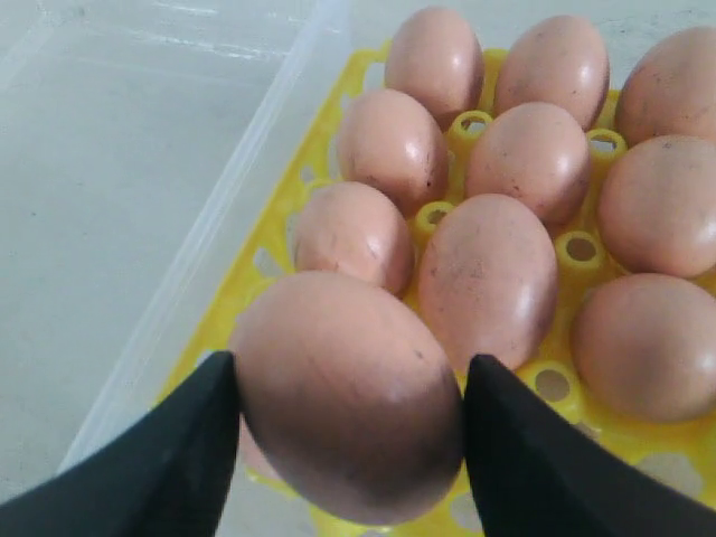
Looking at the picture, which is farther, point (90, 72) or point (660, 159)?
point (90, 72)

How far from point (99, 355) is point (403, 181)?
0.502ft

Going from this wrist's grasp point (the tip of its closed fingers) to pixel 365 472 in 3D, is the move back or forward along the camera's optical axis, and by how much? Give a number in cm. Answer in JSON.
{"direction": "back", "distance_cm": 3.1}

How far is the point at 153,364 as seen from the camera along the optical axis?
181 mm

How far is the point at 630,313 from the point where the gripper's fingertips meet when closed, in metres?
0.08

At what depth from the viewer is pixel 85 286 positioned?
263mm

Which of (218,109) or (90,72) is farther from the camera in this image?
(90,72)

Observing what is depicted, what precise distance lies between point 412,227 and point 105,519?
15.4 centimetres

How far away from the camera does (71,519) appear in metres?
0.06

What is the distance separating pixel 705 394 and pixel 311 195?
0.13 meters

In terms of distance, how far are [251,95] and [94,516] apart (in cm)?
28.3

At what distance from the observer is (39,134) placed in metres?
0.33

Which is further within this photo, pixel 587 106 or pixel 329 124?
pixel 329 124

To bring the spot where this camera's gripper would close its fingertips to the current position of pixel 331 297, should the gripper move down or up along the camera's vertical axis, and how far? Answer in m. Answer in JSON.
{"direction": "up", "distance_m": 0.022}

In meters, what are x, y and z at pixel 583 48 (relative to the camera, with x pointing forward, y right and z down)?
(0.203, 0.083, -0.072)

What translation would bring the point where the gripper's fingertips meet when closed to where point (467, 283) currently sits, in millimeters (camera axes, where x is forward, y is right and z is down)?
(43, 33, -21)

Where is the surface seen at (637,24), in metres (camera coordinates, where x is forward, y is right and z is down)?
(0.308, 0.155, -0.123)

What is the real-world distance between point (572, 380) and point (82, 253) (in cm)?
23.1

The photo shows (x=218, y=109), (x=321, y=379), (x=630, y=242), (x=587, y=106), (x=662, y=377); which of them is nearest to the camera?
(x=321, y=379)

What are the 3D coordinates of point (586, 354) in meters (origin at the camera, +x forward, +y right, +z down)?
(0.161, 0.067, 0.031)

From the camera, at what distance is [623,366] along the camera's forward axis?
0.15 metres

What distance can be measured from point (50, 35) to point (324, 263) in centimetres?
32.0

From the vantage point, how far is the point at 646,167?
0.565ft

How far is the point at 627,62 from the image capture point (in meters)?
0.29

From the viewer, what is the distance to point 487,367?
107 millimetres

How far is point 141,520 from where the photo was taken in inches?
2.64

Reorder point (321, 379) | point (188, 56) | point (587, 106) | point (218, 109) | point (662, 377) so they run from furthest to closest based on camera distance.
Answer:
point (188, 56), point (218, 109), point (587, 106), point (662, 377), point (321, 379)
